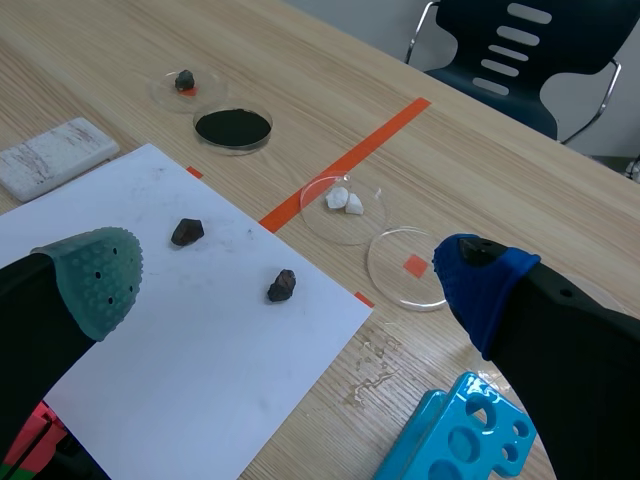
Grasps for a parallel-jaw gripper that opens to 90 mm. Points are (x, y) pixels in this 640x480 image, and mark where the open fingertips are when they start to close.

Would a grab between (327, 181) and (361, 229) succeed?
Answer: Yes

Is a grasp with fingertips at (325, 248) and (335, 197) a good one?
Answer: No

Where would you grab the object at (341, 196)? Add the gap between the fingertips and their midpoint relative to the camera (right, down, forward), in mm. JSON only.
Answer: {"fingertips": [[304, 206], [379, 203]], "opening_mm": 79, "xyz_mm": [17, -34, 399]}

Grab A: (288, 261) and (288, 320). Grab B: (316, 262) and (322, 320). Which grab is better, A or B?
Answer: A

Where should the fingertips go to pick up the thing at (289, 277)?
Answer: [[256, 286], [306, 291]]

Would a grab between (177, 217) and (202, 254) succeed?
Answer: Yes

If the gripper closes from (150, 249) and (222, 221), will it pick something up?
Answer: Yes

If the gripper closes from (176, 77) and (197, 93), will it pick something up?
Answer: Yes

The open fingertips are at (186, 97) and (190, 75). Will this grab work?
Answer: Yes

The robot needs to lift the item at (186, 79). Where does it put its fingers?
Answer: [[175, 74], [198, 96]]

